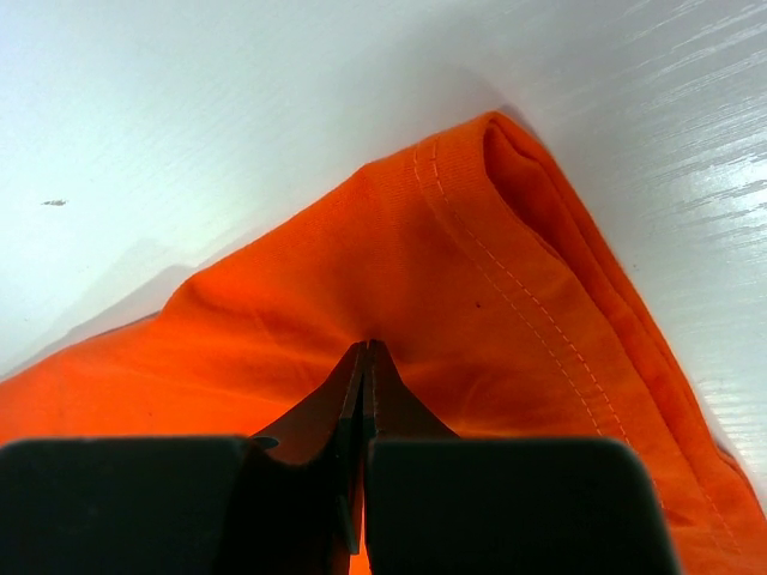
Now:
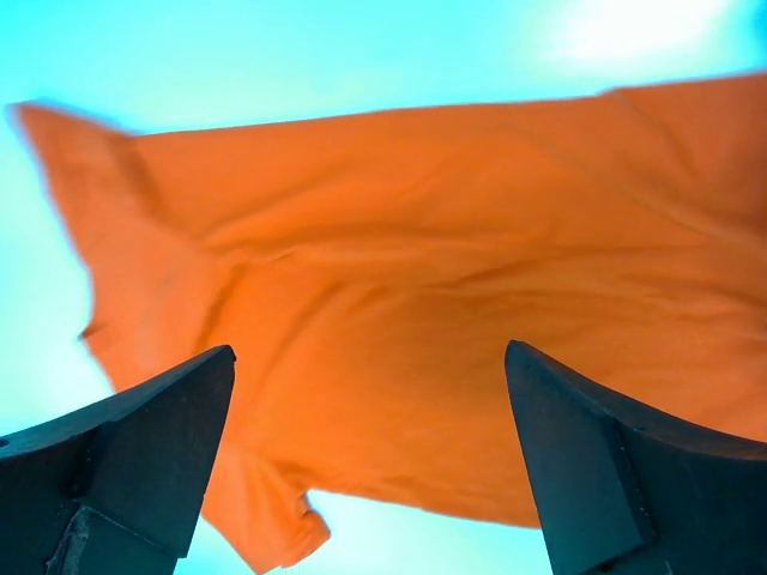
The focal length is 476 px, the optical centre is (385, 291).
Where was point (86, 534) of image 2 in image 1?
on the gripper
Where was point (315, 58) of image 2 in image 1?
out of view
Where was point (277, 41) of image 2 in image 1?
out of view
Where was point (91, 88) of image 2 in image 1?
out of view
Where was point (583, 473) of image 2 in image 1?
on the gripper
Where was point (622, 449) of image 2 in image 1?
on the gripper
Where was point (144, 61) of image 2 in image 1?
out of view
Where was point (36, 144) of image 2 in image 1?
out of view
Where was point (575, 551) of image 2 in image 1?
on the gripper
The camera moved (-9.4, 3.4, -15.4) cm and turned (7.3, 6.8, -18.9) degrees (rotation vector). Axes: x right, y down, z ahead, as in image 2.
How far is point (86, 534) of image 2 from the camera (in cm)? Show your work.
In image 1: it moves with the camera, so can't triangulate
Depth ≈ 7.6 cm
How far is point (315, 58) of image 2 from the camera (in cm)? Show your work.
In image 1: out of view, so can't triangulate
Depth ≈ 29.6 cm
